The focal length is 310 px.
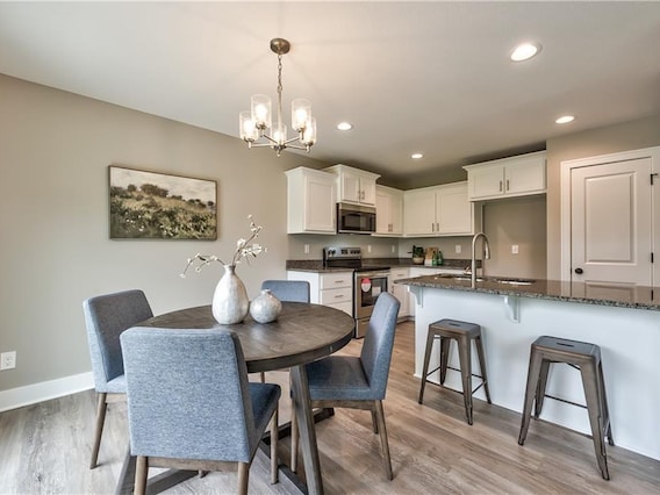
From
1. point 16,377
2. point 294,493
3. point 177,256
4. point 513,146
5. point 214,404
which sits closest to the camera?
point 214,404

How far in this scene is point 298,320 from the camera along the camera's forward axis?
1755 mm

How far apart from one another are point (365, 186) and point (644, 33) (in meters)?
3.09

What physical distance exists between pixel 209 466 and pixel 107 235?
2352 millimetres

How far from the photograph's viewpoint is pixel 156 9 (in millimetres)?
1652

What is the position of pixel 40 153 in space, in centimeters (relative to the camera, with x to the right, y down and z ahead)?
(-222, -72, 242)

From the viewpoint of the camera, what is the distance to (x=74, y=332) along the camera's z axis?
8.42 ft

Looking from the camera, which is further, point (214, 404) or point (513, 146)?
point (513, 146)

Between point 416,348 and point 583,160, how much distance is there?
2665 millimetres

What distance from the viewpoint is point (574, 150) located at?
3.34 metres

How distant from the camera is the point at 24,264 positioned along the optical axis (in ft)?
7.73

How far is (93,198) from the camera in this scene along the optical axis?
8.65ft

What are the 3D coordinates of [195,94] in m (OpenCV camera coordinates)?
(-1.09, -1.25, 2.56)

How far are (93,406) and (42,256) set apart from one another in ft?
3.95

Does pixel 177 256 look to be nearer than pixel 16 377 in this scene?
No

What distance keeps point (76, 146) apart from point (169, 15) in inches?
60.8

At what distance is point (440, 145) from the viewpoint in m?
3.85

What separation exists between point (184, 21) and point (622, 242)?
4102mm

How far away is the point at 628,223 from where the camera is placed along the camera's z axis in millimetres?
3035

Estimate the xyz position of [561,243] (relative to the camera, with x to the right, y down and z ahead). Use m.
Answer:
(2.53, -0.04, 3.39)

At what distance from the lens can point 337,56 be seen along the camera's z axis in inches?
80.4

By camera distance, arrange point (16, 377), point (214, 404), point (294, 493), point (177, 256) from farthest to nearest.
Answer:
point (177, 256), point (16, 377), point (294, 493), point (214, 404)

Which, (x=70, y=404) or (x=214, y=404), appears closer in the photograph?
(x=214, y=404)
